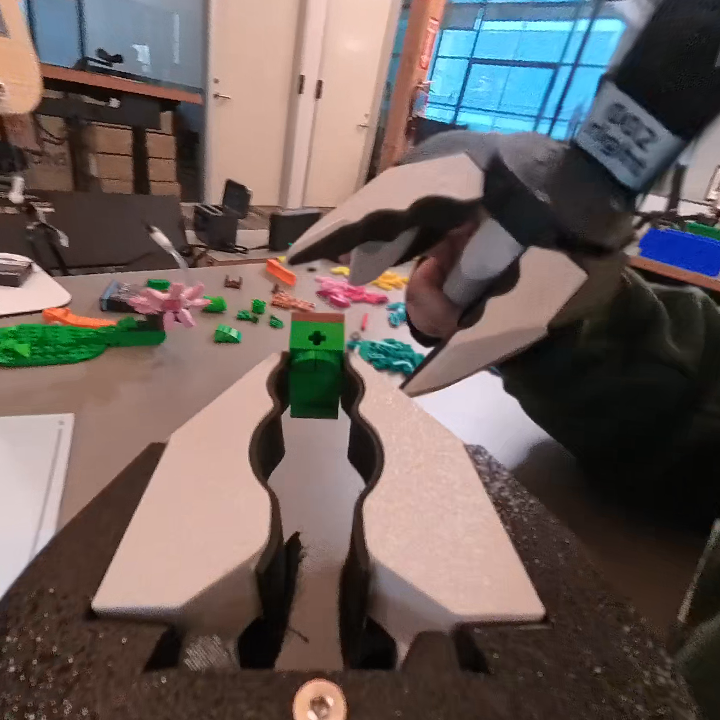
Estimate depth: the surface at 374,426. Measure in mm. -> 100mm.
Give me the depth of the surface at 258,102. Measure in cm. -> 432.5cm.
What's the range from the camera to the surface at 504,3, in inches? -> 217.4in.
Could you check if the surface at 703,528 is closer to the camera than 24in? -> Yes.
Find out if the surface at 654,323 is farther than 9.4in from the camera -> Yes.
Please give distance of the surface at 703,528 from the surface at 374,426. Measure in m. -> 0.339m.
